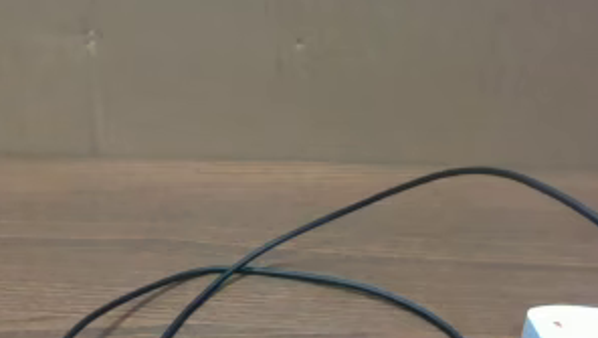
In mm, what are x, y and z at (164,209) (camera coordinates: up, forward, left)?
(-34, 537, 112)

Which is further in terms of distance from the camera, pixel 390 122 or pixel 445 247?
pixel 390 122

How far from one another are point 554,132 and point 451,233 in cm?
17.9

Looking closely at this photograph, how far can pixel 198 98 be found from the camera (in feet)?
2.015

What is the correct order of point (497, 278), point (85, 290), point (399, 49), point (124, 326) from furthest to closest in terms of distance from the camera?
point (399, 49) > point (497, 278) > point (85, 290) > point (124, 326)

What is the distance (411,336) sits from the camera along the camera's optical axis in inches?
16.07

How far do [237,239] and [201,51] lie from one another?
0.193 metres

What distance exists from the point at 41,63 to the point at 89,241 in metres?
0.210

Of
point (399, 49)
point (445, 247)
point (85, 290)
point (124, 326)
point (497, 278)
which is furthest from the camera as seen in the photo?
point (399, 49)

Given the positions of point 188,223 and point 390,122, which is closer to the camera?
point 188,223

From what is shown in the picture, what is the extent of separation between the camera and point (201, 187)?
0.580 m

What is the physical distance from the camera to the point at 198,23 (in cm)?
58.8

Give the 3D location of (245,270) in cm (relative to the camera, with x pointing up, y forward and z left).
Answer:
(-7.1, 46.1, 3.8)

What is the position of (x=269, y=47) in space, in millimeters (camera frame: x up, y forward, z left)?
(109, 599, 28)

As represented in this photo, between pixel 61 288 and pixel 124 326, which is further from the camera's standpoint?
pixel 61 288

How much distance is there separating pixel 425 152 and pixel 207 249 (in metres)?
0.253

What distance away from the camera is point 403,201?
572mm

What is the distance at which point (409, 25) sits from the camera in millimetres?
594

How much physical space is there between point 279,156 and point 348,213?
11.8 cm

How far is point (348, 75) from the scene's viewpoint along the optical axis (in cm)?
61.1

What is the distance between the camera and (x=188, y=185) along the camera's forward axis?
22.97 inches

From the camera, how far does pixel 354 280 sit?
459 mm

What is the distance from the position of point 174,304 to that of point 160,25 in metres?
0.279
